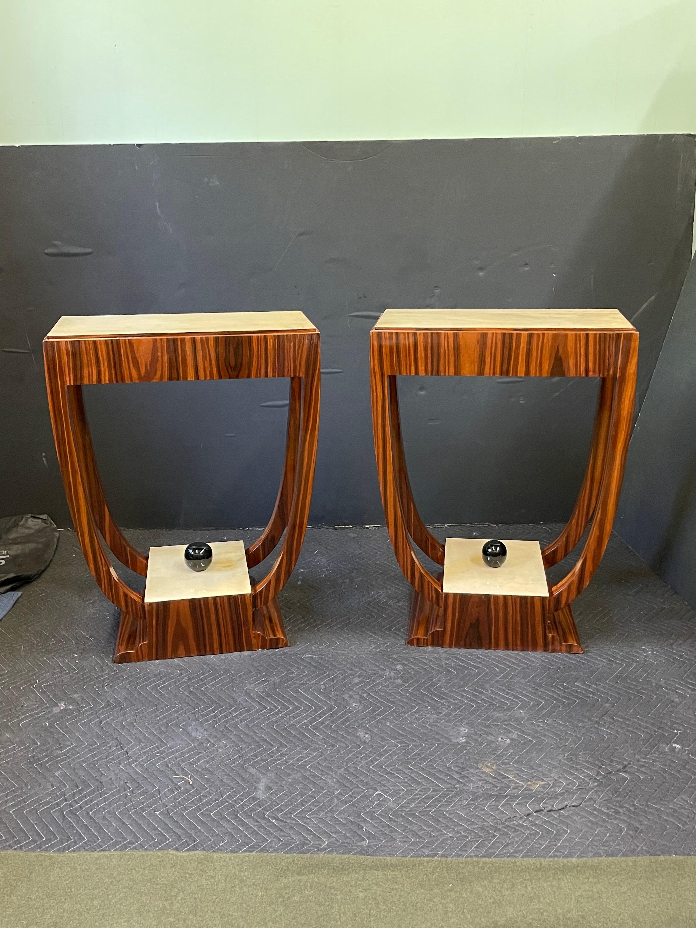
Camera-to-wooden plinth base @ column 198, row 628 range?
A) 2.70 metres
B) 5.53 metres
A) 2.70 metres

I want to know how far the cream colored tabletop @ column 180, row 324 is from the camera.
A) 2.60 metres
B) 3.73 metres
A) 2.60 metres

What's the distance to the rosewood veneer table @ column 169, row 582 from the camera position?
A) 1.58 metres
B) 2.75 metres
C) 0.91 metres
B) 2.75 metres

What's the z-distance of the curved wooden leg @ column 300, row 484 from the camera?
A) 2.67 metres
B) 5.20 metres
A) 2.67 metres

